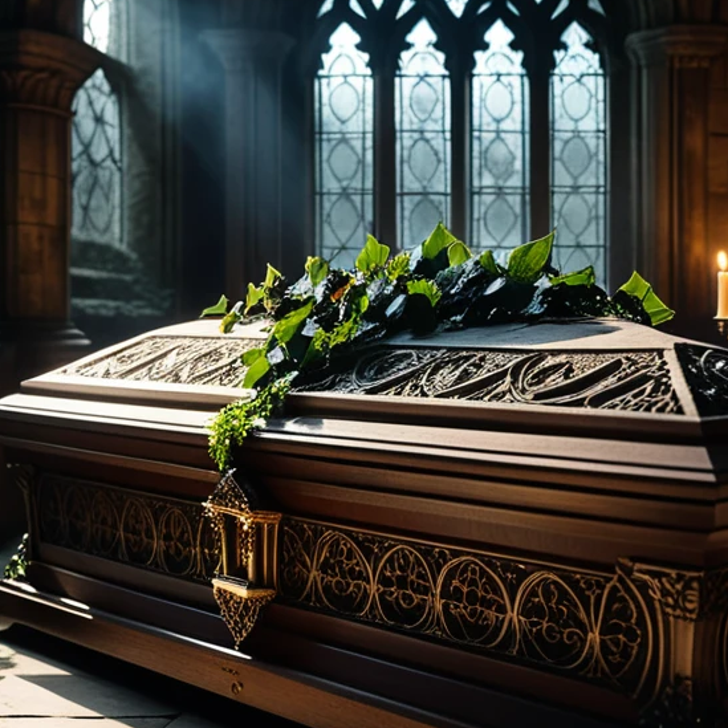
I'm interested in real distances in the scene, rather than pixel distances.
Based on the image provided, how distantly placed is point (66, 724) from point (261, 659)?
0.55m

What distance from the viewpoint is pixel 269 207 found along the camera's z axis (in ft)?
27.9

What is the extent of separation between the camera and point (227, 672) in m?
2.90

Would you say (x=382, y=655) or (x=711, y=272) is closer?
(x=382, y=655)

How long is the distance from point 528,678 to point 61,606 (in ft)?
5.84

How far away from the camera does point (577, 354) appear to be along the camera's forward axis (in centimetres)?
250

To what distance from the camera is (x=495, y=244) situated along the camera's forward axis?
29.0ft

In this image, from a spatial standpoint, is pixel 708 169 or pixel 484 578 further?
pixel 708 169

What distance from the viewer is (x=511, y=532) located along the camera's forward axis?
230cm

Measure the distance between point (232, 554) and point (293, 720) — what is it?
1.41 ft

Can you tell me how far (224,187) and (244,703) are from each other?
235 inches

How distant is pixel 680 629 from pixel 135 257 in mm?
6972

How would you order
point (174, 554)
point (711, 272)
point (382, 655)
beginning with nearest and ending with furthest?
point (382, 655) → point (174, 554) → point (711, 272)

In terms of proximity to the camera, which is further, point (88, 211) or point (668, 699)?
point (88, 211)

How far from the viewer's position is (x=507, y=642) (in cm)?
234

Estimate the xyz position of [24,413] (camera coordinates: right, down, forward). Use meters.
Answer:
(-1.08, 0.15, 3.70)

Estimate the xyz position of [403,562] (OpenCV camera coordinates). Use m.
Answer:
(0.09, 0.45, 2.55)

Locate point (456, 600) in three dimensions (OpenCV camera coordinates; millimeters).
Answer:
(205, 514, 2442)

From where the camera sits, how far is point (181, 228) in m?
8.45

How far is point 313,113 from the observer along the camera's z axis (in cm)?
893

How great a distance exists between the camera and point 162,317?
8319mm

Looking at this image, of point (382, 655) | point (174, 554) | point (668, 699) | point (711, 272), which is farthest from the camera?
point (711, 272)

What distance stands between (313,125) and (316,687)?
6.84 metres
